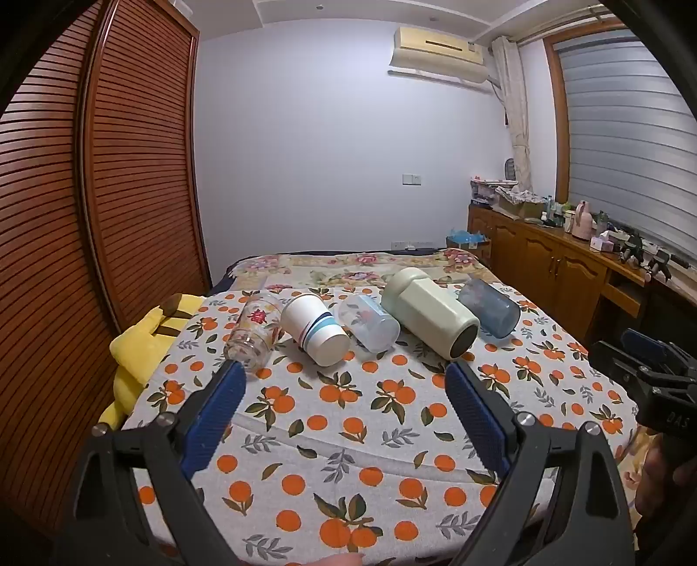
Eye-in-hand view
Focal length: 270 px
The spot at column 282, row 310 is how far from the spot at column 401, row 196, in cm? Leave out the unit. 211.1
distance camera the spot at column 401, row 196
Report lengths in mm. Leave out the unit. 2215
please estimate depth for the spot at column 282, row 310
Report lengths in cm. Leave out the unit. 36.5
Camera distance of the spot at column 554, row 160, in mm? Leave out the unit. 1463
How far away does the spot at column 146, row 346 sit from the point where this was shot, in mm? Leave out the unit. 451
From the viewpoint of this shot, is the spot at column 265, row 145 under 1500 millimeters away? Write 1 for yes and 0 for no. 0
